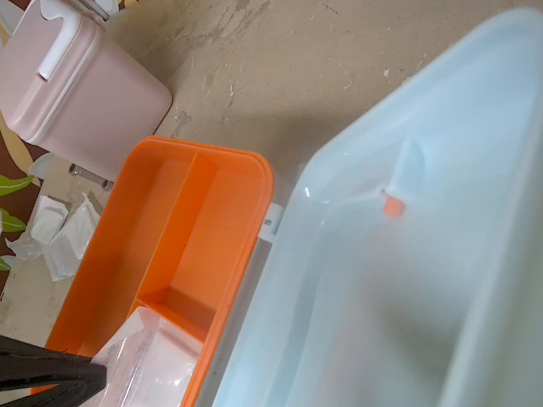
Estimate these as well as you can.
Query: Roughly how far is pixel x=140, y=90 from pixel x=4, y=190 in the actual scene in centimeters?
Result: About 40.6 cm.
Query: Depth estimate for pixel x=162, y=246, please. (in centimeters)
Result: About 27.6 cm.
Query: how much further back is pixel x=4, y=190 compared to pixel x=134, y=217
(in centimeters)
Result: Pixel x=4, y=190 sits 37.8 cm further back.
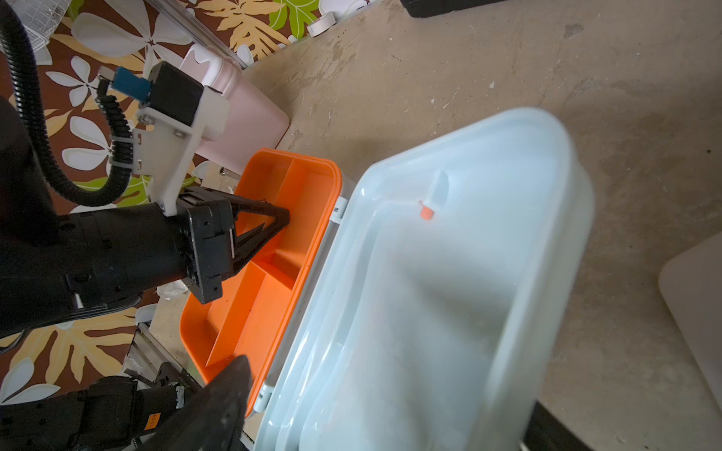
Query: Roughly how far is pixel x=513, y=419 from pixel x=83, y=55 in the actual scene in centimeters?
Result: About 87.7 cm.
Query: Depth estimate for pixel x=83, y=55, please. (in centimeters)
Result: About 54.1 cm.
